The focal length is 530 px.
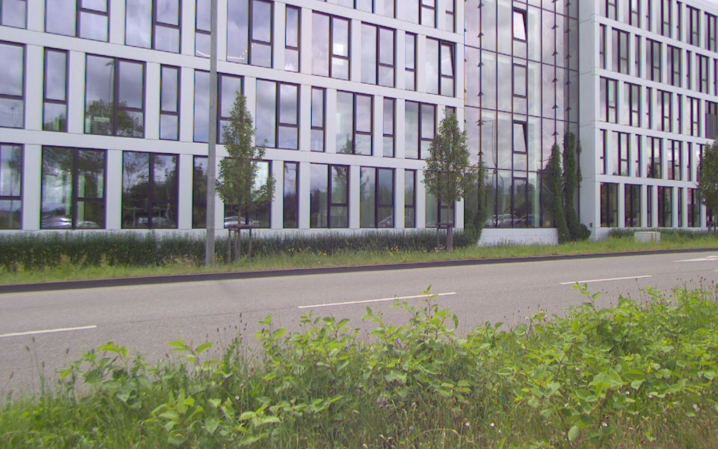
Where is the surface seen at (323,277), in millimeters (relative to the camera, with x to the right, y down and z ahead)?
(-707, 1012, 10767)

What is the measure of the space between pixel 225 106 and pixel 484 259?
10244mm

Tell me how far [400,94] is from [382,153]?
320 centimetres

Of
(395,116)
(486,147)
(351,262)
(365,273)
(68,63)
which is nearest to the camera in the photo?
(365,273)

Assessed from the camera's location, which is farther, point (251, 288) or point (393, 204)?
point (393, 204)

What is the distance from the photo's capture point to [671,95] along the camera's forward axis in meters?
40.5

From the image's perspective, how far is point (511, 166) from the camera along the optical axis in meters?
33.5

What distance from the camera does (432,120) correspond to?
94.4 ft

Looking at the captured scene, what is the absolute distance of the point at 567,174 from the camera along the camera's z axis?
35974 mm

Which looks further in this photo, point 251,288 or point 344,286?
point 344,286

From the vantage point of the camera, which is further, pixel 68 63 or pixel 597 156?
pixel 597 156

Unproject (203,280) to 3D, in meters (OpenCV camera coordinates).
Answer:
(-2.96, 1.02, 10.30)

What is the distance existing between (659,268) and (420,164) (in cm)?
1652

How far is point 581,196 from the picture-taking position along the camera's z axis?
3639 cm

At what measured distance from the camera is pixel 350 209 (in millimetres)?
26310

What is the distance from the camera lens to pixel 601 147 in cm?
3637

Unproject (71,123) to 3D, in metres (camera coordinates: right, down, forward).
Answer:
(-10.81, -3.65, 20.15)

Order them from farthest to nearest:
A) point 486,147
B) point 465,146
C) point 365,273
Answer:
point 486,147
point 465,146
point 365,273

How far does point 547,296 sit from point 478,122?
24382 millimetres

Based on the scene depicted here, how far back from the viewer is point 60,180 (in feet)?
66.2

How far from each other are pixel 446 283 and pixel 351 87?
18043mm

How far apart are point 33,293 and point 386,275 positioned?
6.21 m

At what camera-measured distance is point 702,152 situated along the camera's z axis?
1324 inches
